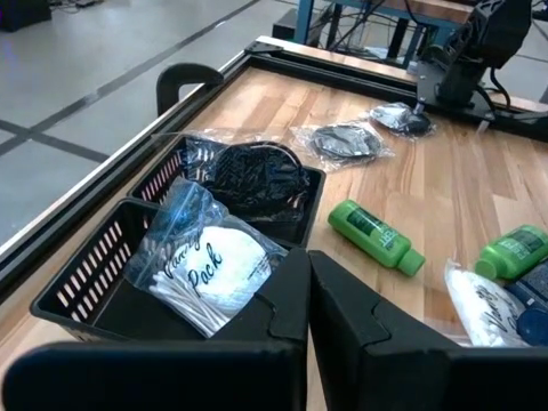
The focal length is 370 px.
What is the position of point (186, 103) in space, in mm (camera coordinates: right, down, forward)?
(-125, -146, 529)

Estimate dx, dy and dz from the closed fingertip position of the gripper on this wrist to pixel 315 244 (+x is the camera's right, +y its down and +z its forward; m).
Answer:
(0.033, 0.020, 0.269)

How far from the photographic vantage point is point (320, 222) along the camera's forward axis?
0.405m

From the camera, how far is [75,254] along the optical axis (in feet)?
0.856

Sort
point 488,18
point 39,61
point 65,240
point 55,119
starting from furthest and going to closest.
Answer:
point 39,61 > point 55,119 > point 488,18 > point 65,240

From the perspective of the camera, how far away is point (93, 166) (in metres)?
1.896

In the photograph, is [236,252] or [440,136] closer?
[236,252]

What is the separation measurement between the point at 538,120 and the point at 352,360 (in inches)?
28.76

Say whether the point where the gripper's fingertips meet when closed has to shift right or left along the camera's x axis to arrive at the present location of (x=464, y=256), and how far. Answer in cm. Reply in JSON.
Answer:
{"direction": "right", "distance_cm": 19.3}

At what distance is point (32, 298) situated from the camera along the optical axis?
11.40 inches

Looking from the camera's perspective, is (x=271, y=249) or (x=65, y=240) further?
(x=65, y=240)

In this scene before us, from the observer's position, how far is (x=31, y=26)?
129.56 inches

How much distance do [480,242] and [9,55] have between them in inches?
138.25

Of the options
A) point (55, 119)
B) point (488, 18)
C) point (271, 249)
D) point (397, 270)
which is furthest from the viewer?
point (55, 119)

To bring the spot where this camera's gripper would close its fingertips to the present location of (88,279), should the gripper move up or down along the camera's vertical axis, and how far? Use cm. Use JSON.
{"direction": "down", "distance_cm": 3.6}

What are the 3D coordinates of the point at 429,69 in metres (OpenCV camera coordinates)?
(0.318, -0.279, 0.756)

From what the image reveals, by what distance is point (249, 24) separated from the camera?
4.025m

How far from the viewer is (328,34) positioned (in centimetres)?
274.4

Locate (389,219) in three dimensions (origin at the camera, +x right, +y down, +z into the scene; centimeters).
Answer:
(13.2, 1.6, 42.3)

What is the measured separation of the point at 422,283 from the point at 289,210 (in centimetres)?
14.9

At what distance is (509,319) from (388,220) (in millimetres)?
155

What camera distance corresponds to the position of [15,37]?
3.079 metres

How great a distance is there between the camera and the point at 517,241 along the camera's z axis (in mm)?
380

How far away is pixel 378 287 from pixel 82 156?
1.979 meters

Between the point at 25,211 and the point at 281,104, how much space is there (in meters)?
1.479

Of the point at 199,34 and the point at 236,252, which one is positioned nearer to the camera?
the point at 236,252

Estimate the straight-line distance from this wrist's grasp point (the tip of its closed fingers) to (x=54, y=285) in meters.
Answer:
0.207
